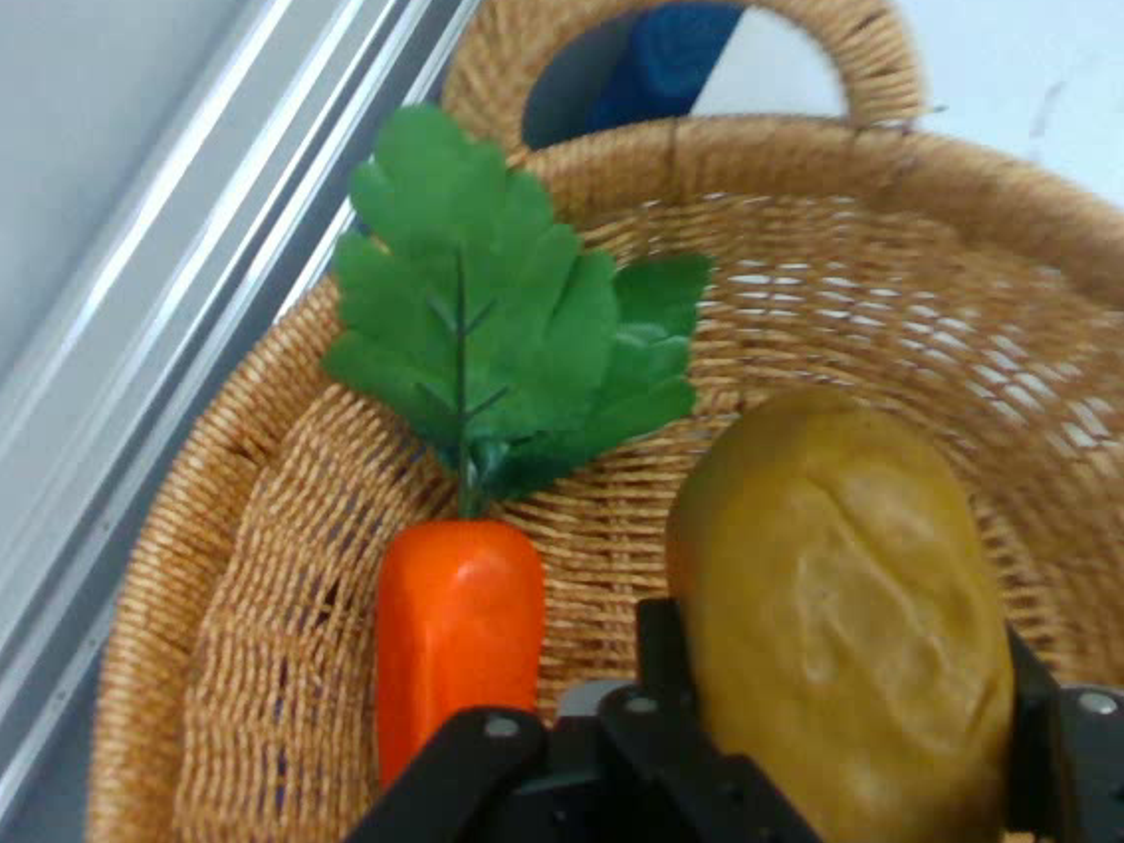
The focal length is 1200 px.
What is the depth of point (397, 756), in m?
0.281
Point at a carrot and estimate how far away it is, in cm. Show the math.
Pixel: (460, 615)
Edges: (377, 654), (538, 654)
Size in pixels = 538 - 377 = 161 px
Physical size ≈ 3.8 cm
Depth = focal length × physical size / size in pixels = 1200 × 3.8 / 161 = 28.3 cm
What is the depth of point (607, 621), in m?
0.319
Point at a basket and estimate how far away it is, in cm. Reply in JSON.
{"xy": [914, 268], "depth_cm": 30.1}
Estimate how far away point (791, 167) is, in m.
0.286
